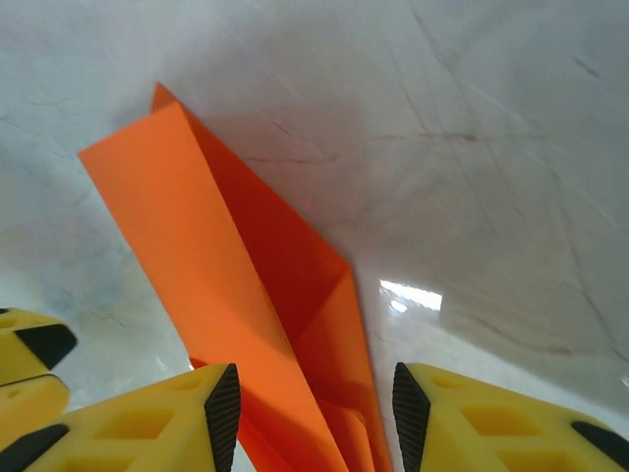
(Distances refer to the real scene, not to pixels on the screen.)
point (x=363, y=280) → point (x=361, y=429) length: 4.6 centimetres
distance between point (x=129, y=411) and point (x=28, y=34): 18.1 centimetres
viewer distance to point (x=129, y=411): 6.9 centimetres
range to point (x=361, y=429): 11.7 centimetres
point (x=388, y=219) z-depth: 10.4 centimetres
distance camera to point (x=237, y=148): 12.4 centimetres
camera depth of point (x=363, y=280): 11.4 centimetres
